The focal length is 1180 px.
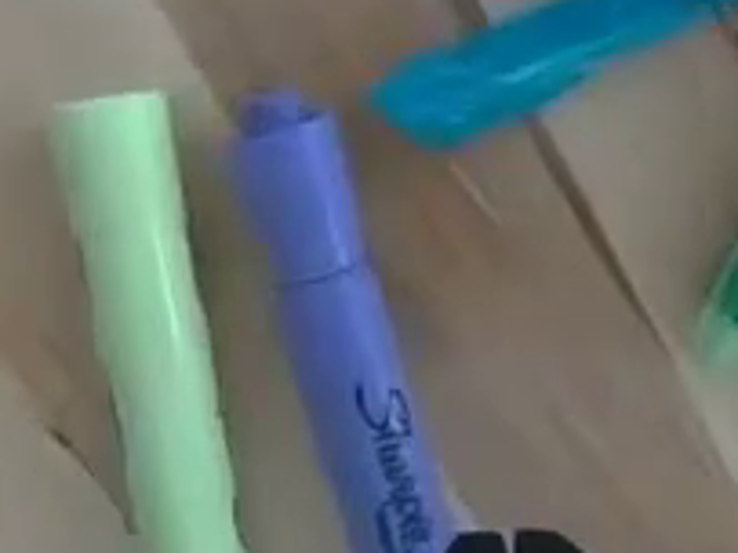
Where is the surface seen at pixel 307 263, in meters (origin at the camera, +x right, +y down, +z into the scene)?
(-0.009, -0.002, 0.184)

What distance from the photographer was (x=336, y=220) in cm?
18.4

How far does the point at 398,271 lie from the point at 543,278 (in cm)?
2.5

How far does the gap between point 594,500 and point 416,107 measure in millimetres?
77

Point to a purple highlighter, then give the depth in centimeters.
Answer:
[339,394], 18.8 centimeters

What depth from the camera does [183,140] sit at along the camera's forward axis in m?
0.20

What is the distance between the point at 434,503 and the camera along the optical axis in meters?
0.20

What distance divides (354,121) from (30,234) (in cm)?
5.6

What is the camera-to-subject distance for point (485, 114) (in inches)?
7.50

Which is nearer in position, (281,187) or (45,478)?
(281,187)

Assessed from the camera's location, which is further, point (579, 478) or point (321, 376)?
point (579, 478)

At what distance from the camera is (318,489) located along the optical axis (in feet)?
0.68

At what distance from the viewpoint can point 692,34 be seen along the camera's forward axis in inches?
7.75

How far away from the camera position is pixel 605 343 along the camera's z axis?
205mm

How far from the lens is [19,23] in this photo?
19.0 centimetres

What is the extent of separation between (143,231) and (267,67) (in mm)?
34

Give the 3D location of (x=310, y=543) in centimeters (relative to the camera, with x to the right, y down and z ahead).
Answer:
(-1.0, 4.8, 20.8)

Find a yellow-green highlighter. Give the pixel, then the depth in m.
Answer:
(161, 431), 0.192 m

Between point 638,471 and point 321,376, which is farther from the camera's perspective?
point 638,471
